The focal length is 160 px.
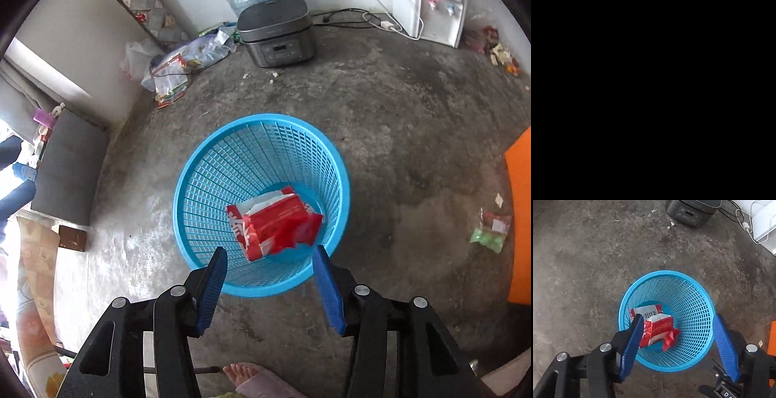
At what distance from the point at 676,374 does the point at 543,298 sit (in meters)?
0.590

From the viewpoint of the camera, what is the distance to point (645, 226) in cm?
66.4

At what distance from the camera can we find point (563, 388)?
0.054 meters

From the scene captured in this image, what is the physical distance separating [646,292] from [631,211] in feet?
1.498

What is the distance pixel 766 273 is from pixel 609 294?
944mm

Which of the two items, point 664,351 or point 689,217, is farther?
point 689,217

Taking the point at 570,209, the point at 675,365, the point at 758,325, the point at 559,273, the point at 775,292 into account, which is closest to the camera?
the point at 675,365

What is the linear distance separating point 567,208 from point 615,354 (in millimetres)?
796

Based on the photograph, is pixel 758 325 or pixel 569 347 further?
pixel 758 325

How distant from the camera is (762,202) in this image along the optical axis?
0.767m

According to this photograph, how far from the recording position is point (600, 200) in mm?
635

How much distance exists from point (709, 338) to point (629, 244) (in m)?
0.485

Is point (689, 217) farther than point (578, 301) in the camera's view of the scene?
Yes

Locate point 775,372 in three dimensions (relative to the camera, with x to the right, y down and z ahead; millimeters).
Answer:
(64, 44, 59)

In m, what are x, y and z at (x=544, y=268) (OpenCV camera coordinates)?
(-0.456, -0.104, 0.509)

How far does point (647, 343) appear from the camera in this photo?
1.551 feet

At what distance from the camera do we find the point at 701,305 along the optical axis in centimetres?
43.5

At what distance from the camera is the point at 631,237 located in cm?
63.5

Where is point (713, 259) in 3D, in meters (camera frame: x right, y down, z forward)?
(0.296, -0.196, 0.720)

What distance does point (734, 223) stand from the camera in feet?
2.780

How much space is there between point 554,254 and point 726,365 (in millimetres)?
682

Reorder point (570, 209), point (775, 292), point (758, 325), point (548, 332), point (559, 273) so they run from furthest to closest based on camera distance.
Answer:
point (775, 292) > point (758, 325) > point (570, 209) > point (559, 273) > point (548, 332)

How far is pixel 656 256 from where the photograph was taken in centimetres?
64.4
